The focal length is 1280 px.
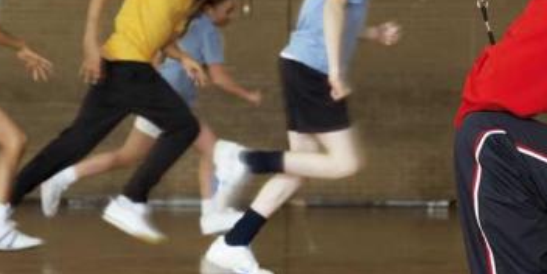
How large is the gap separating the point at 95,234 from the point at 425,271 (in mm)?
2504

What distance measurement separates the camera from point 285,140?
10.6 meters

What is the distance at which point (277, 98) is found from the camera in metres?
10.6

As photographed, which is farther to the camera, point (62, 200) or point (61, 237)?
point (62, 200)

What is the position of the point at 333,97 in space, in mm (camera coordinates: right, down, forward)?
(214, -142, 4555)

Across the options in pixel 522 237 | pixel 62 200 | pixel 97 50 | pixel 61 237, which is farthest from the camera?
pixel 62 200

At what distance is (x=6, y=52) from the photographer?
10607 mm

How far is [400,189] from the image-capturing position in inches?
417

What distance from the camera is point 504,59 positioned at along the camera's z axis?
233 cm

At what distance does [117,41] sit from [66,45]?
4.66 m

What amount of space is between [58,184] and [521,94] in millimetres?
4348

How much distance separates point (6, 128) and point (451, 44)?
554 centimetres

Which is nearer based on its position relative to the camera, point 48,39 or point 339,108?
point 339,108

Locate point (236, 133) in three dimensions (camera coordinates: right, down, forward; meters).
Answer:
(-0.30, -0.03, 10.62)

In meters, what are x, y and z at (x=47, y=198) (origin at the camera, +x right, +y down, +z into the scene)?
(-1.13, 0.31, 6.42)

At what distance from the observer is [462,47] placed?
10.5 m

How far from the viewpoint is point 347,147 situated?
473cm

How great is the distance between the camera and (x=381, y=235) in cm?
734

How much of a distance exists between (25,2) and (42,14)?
0.56 feet

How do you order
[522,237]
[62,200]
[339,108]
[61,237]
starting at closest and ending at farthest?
[522,237] → [339,108] → [61,237] → [62,200]

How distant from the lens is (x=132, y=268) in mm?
5200

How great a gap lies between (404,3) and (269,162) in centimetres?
598

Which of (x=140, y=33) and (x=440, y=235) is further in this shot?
(x=440, y=235)
